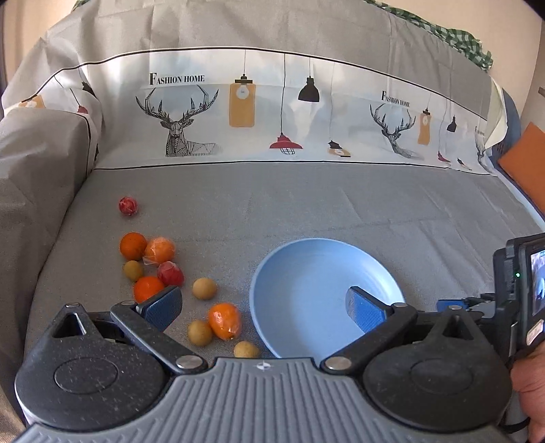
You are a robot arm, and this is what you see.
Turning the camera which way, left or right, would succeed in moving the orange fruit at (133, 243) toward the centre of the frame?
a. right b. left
b. left
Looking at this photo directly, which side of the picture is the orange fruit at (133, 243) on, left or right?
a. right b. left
b. left
